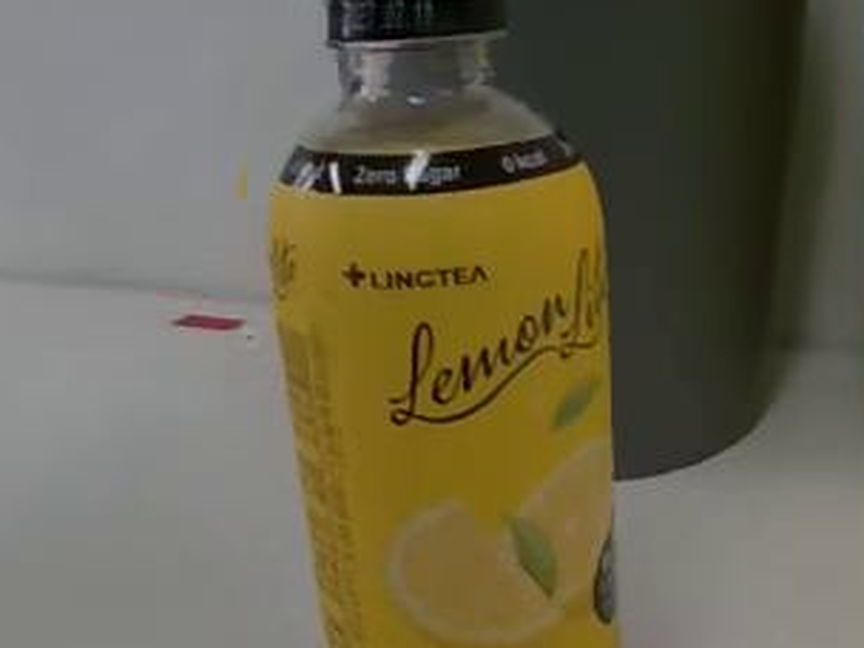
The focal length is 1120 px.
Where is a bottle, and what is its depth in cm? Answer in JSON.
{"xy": [439, 297], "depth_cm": 18.1}
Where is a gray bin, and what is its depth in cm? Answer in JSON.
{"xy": [666, 18], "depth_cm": 36.3}
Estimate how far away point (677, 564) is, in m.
0.38
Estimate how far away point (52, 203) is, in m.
0.73
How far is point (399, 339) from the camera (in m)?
0.18
